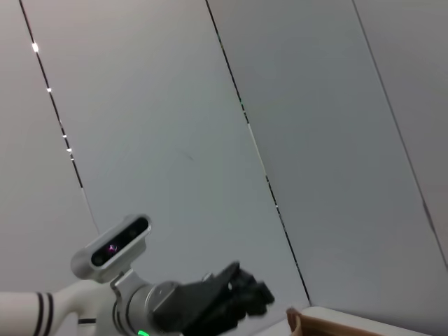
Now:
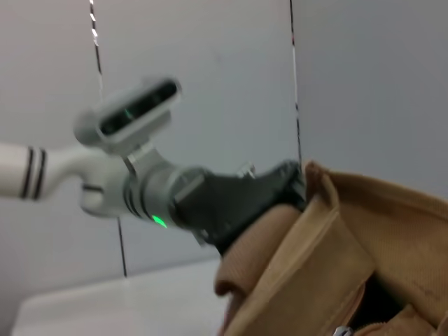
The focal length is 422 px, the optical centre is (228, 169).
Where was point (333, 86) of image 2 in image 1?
[294, 158]
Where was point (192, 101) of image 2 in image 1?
[174, 201]
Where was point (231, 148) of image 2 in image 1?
[219, 233]
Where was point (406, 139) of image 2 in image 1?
[368, 189]
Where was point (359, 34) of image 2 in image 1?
[302, 111]
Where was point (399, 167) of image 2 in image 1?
[370, 215]
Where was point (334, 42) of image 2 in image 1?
[284, 121]
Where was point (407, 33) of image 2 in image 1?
[340, 103]
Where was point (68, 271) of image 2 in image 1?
out of view
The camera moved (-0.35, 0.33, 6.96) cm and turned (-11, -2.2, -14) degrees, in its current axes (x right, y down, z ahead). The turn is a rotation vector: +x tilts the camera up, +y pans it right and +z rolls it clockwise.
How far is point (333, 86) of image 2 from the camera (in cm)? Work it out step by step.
Match in image 1: (294, 158)
Lens distortion: small
Without the rotation = (294, 158) rotated by (11, 2.2, 14) degrees = (323, 95)
Parallax in x = 323 − 333 = -10 px
Pixels from centre = 323 − 228 = 95 px
Depth = (focal length × move right − pixels from centre × move ahead) / parallax = (422 × (-0.35) − 95 × 6.96) / (-10) = (-147.7 − 661.2) / (-10) = -808.9 / (-10) = 80.9 cm
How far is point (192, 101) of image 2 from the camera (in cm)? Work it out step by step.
Match in image 1: (174, 201)
Lens distortion: small
Without the rotation = (174, 201) rotated by (11, 2.2, 14) degrees = (194, 108)
Parallax in y = 108 − 101 = 7 px, too small to triangulate
Estimated depth ≈ 84.8 cm
